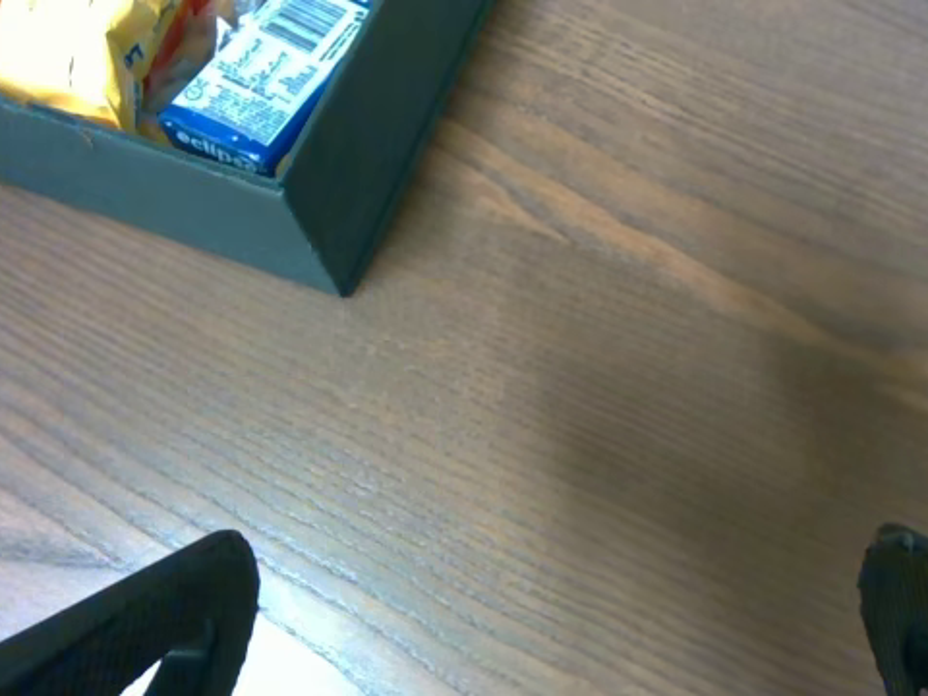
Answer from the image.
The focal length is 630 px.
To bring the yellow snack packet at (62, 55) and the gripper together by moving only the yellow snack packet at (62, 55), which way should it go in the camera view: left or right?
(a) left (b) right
(b)
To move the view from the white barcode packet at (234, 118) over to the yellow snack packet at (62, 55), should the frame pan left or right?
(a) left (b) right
(a)
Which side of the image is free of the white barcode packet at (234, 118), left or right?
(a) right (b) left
(a)
